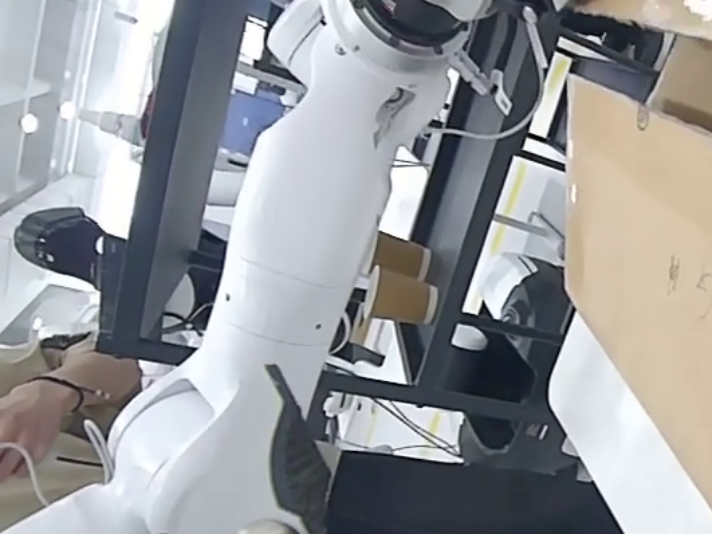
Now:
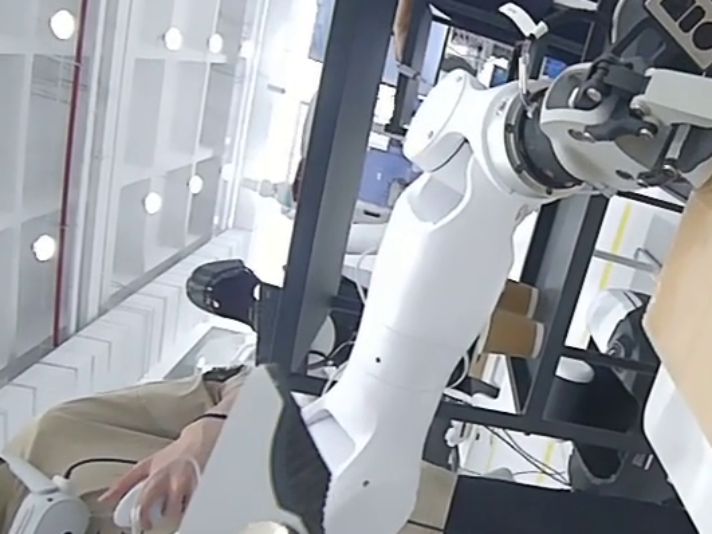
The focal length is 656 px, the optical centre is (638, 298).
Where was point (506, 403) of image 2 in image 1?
[394, 372]
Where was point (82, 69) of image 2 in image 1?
out of view
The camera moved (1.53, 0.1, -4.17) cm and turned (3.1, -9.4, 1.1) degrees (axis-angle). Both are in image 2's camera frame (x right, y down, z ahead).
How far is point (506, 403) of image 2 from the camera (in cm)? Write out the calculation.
Match in image 1: (394, 372)
Lens distortion: small
Without the rotation = (394, 372) rotated by (-3.1, 9.4, -1.1) degrees = (511, 408)
Parallax in x = 511 - 506 = 5 px, too small to triangulate
Depth by eye ≈ 107.4 cm
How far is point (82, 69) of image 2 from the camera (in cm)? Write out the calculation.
Match in image 1: out of view, so can't triangulate
Depth by eye ≈ 420.7 cm
